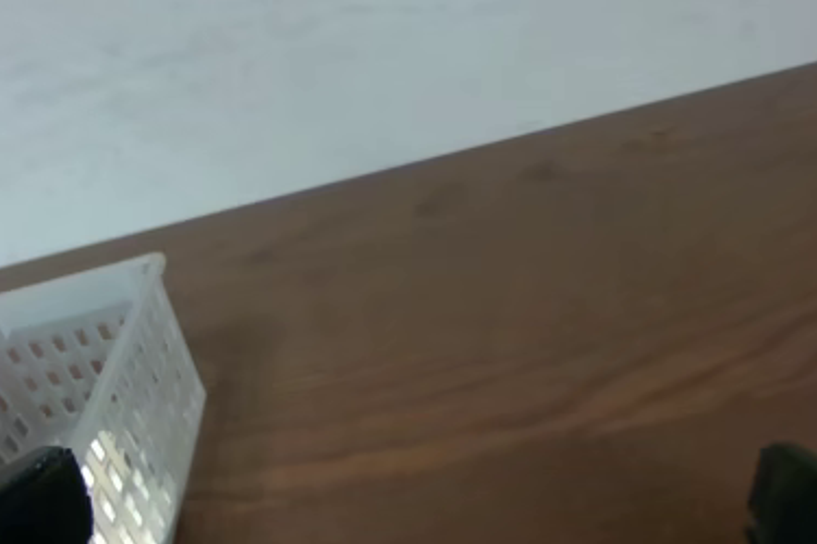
**Please report the distance between the fingertips and the white bin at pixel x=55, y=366.
a: 169 millimeters
b: 359 millimeters**
b

